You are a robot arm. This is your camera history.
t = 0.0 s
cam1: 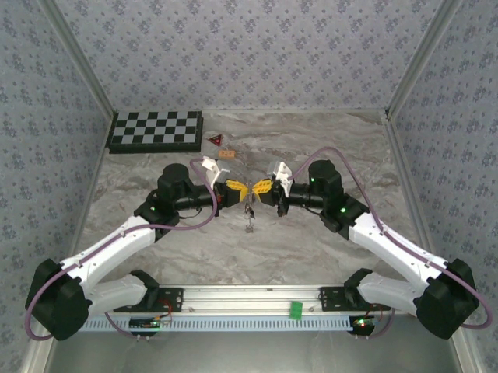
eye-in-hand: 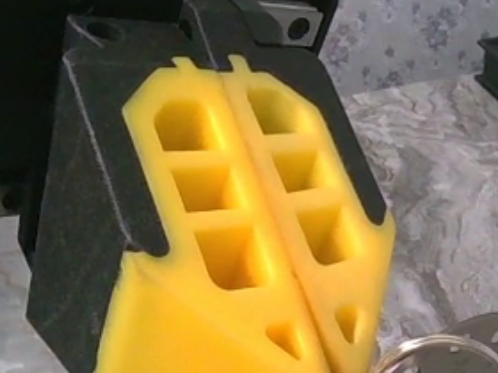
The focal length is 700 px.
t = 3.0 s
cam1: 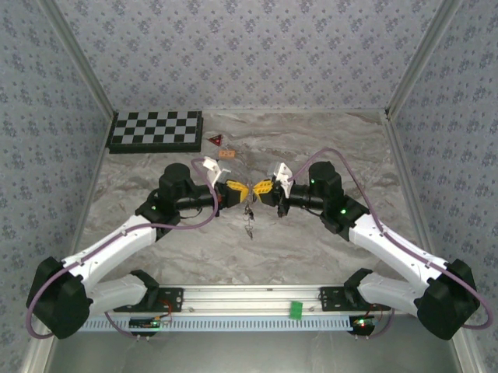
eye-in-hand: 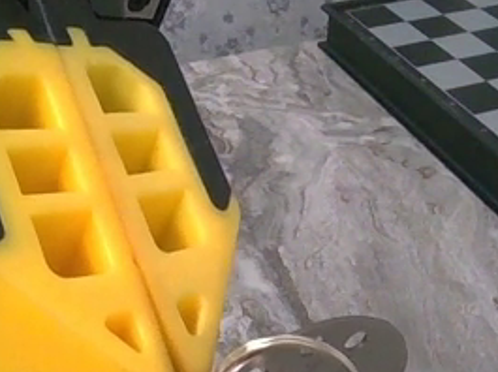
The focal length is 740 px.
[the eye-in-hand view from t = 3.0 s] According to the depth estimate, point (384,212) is 0.54 m from the camera.
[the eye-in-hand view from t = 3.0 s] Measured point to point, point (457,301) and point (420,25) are 0.32 m apart.
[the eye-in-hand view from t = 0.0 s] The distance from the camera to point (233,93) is 0.12 m.
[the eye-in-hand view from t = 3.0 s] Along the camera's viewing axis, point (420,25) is 0.70 m out.
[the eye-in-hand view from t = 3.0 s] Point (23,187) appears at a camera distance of 0.11 m.
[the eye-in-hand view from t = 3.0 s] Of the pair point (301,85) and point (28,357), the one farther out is point (301,85).
